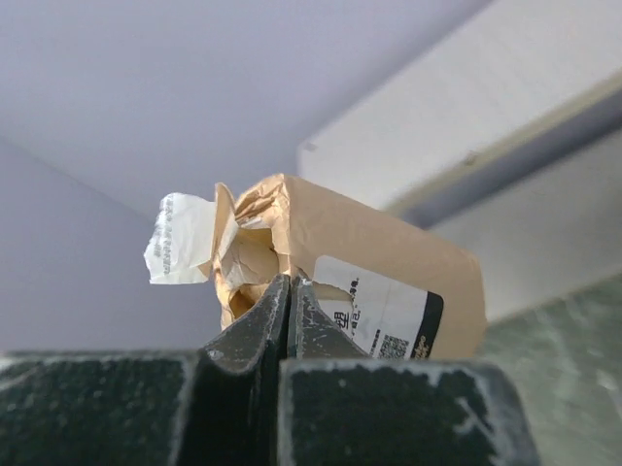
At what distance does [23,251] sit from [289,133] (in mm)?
403

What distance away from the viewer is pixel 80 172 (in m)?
0.612

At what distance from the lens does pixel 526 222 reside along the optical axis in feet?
1.851

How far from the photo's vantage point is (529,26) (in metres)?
0.352

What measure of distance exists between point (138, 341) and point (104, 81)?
373 mm

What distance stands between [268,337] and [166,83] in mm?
509

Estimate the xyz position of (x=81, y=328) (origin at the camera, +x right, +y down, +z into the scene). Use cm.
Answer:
(-31.6, 12.9, 52.0)

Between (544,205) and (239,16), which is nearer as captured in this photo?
(239,16)

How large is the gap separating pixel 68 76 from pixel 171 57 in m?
0.142

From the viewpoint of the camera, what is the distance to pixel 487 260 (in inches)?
22.63

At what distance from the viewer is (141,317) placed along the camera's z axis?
0.593 metres

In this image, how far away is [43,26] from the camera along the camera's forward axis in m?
0.446

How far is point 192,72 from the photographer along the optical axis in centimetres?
49.3

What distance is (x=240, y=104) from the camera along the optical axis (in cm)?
53.0

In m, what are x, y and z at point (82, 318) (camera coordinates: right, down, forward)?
(-0.318, 0.117, 0.527)

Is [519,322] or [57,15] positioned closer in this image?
[57,15]

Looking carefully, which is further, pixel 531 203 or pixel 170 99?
pixel 531 203
